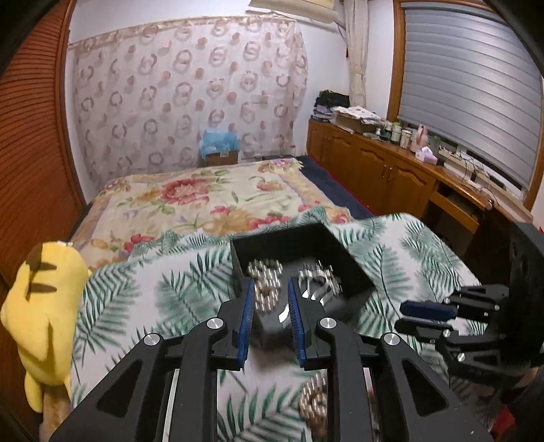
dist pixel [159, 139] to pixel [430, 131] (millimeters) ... 2389
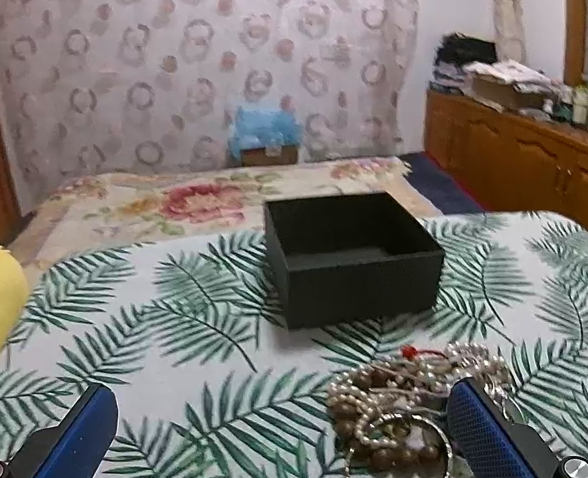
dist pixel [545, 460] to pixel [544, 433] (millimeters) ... 197
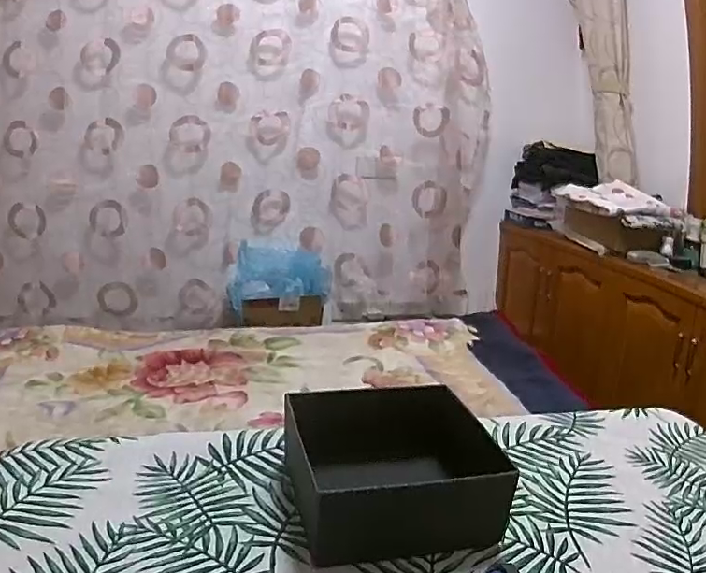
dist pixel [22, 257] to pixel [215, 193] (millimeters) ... 785
